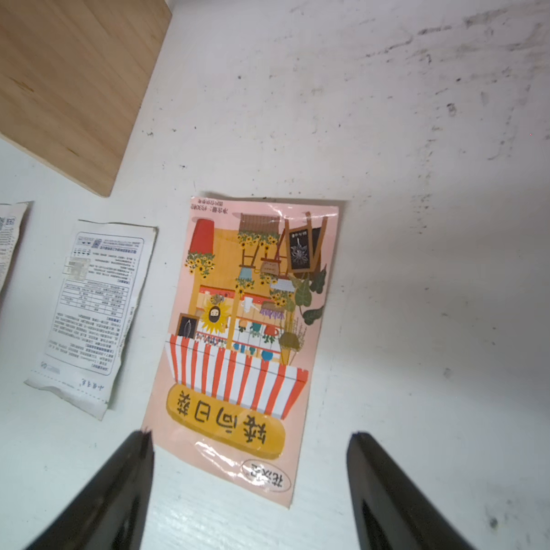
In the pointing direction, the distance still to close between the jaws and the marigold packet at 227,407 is 8 centimeters.
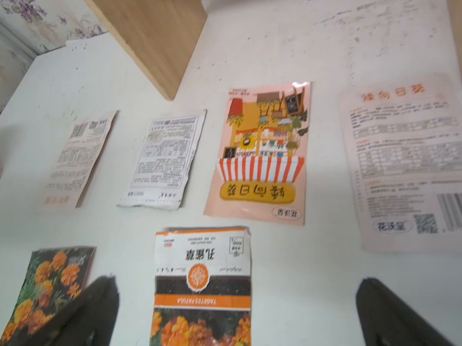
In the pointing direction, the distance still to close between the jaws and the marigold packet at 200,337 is 7 centimeters.
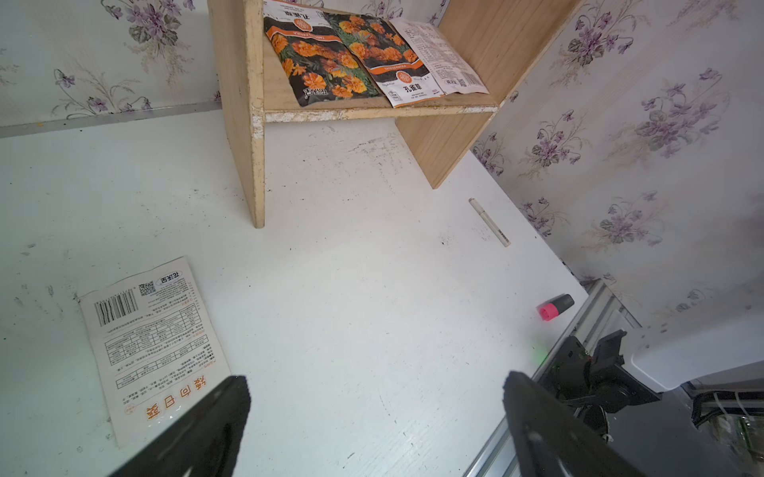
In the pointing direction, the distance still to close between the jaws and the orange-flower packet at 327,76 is 29 centimeters.
